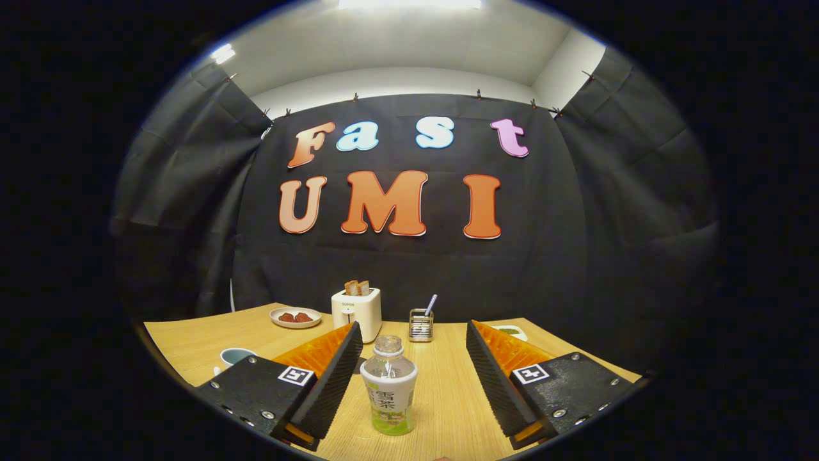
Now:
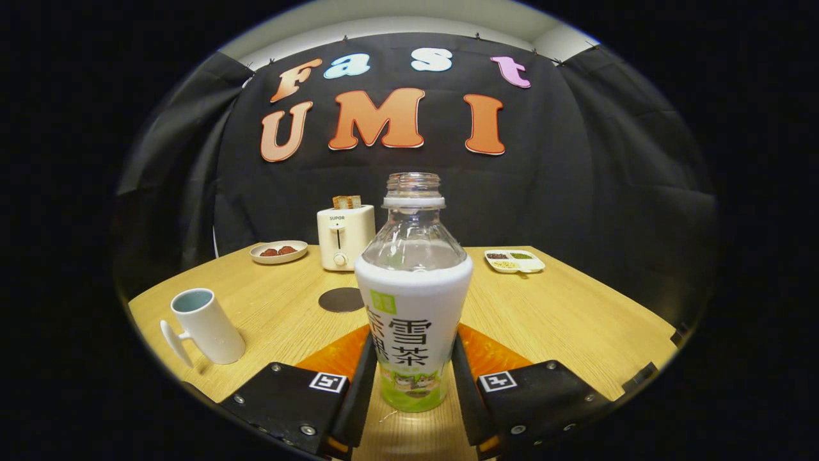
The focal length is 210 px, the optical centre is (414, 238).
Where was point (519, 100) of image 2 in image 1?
[516, 173]
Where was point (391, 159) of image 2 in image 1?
[396, 246]
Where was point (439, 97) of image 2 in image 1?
[440, 180]
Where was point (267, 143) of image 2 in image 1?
[286, 212]
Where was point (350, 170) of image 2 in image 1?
[361, 253]
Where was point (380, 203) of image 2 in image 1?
[386, 284]
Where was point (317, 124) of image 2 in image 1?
[331, 202]
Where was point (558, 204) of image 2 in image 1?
[551, 277]
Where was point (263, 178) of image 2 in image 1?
[281, 244]
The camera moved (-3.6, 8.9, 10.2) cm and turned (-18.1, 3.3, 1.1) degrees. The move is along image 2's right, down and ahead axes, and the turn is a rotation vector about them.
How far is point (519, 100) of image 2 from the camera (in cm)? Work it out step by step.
In image 1: (516, 173)
Lens distortion: too large to triangulate
Estimated depth: about 60.3 cm
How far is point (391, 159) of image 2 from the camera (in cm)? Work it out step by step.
In image 1: (396, 246)
Lens distortion: too large to triangulate
Estimated depth: about 66.7 cm
